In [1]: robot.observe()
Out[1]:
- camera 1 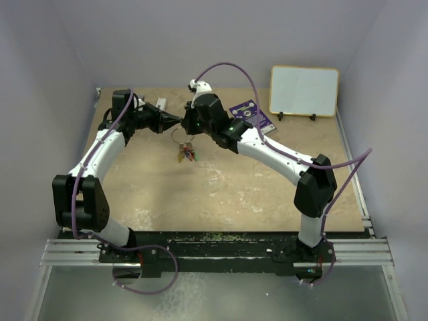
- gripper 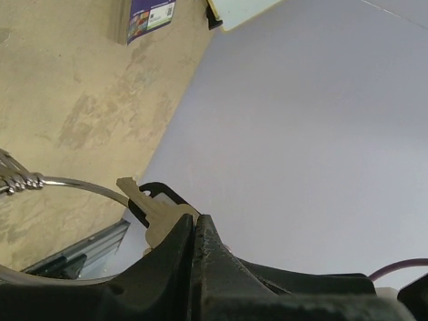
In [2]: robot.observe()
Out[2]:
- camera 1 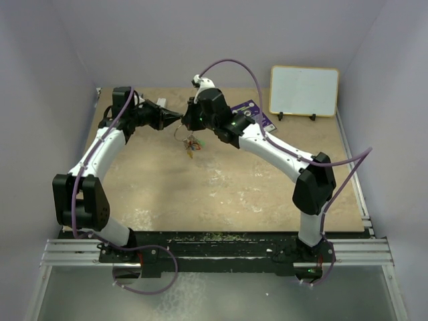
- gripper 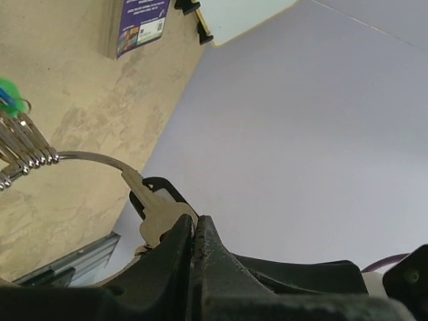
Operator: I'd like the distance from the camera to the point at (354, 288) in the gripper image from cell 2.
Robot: Approx. 19.6 cm
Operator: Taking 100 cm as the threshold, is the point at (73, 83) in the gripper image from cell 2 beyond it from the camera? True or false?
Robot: False
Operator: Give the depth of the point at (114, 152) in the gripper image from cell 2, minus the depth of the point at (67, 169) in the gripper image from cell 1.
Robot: 13.9 cm
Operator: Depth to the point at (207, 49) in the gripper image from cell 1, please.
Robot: Approx. 84.1 cm
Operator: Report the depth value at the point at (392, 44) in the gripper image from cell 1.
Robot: Approx. 76.6 cm
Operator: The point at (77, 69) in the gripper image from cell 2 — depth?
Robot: Approx. 43.0 cm
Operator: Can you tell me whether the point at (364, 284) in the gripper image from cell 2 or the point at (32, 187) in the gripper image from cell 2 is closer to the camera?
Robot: The point at (364, 284) in the gripper image from cell 2
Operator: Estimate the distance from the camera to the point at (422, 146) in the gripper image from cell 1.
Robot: Approx. 76.8 cm
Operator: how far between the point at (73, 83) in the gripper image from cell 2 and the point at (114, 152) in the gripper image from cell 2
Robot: Approx. 23.4 cm
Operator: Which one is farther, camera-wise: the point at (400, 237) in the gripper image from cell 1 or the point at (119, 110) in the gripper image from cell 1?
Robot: The point at (400, 237) in the gripper image from cell 1
